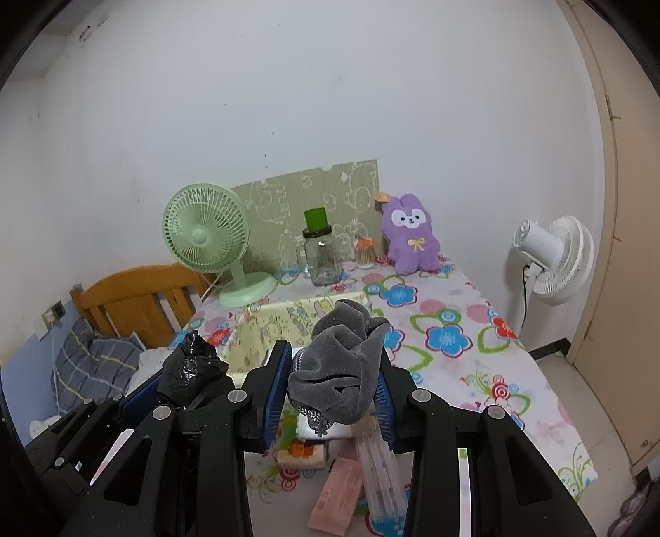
What's farther from the viewpoint: the purple plush rabbit or the grey cloth at (x=335, y=379)? Tell me briefly.
I think the purple plush rabbit.
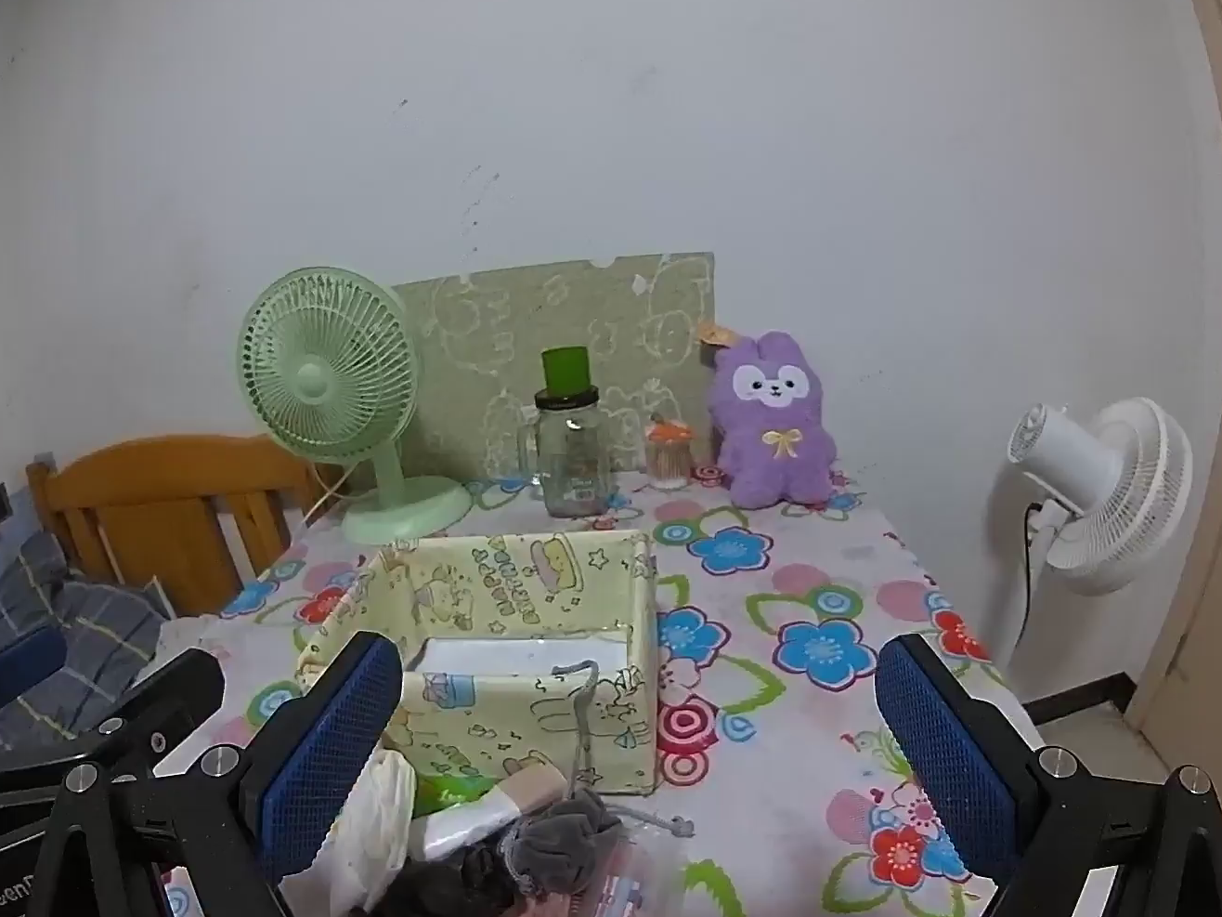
What's farther from the viewpoint: the purple plush bunny or the green desk fan? Tell me briefly.
I think the purple plush bunny.
